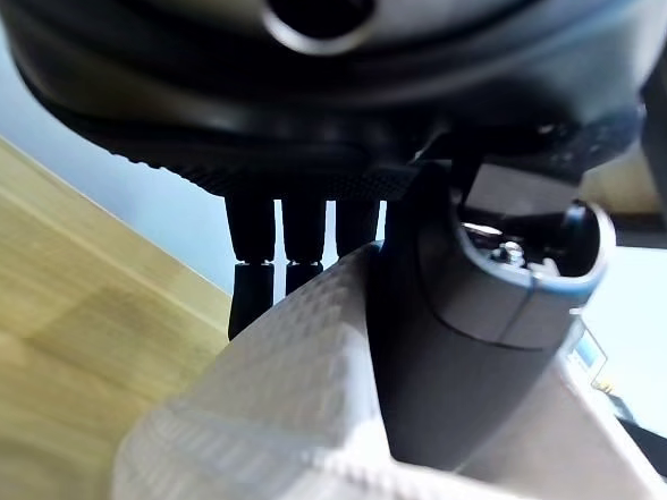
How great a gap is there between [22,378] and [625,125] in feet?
0.702

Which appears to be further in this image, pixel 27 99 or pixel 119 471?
pixel 27 99

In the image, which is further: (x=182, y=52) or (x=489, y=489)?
(x=489, y=489)

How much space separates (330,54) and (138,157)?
4.2 centimetres

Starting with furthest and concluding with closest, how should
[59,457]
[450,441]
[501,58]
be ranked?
[59,457] > [450,441] > [501,58]

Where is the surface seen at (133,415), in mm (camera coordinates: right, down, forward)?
(-100, 83, 172)

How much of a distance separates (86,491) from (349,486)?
0.141 metres

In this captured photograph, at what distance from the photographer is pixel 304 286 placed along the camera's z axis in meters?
0.082

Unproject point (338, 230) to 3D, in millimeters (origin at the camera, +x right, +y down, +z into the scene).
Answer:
(2, -8, 144)

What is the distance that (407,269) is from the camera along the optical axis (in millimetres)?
61

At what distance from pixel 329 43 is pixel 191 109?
0.024 metres

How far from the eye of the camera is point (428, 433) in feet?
0.221

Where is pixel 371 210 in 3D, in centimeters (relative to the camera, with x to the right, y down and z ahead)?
(1.5, -1.6, 13.7)

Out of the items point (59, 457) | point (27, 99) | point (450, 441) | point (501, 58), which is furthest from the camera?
point (27, 99)

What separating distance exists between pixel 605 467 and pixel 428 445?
1.26 inches

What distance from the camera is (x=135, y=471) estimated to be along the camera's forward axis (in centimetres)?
6.5

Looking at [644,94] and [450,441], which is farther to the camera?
[644,94]

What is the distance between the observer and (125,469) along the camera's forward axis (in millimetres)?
67

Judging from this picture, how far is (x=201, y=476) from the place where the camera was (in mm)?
55

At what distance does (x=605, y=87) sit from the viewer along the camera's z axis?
48 millimetres

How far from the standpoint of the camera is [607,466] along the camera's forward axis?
0.061 meters

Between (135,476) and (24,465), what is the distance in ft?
0.321

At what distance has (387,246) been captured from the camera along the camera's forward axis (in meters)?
0.069
